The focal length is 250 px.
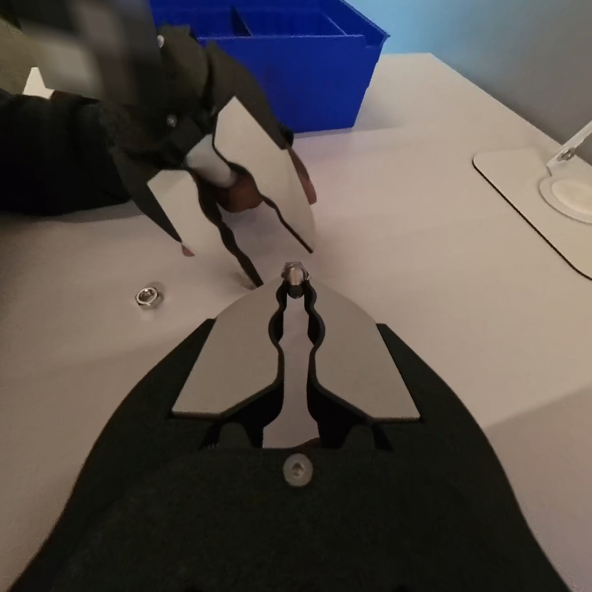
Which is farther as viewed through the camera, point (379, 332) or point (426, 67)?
point (426, 67)

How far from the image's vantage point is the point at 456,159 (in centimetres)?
34.2

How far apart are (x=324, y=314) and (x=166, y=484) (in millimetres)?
67

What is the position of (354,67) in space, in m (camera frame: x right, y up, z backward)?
(0.069, 0.269, -0.292)

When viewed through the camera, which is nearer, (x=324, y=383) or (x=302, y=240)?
(x=324, y=383)

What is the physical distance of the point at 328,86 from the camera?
30.4 cm

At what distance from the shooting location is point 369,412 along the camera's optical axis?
0.063 metres

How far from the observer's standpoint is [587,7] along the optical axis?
0.337 m

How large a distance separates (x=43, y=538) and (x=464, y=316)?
31.7cm

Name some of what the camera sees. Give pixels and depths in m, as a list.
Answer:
- pale mat (512, 198): 0.303 m
- blue divided bin (304, 64): 0.274 m
- white tabletop (417, 256): 0.251 m

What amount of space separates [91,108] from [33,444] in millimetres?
250

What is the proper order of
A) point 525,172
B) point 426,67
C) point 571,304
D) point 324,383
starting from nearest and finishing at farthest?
point 324,383
point 571,304
point 525,172
point 426,67

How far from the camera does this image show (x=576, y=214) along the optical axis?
28.8 cm

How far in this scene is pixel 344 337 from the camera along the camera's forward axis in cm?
8.5

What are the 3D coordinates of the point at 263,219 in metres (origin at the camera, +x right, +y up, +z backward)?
(-0.034, 0.080, -0.260)

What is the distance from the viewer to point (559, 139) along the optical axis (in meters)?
0.394

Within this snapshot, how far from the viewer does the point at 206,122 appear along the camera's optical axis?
0.141 meters

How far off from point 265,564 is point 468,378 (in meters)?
0.208
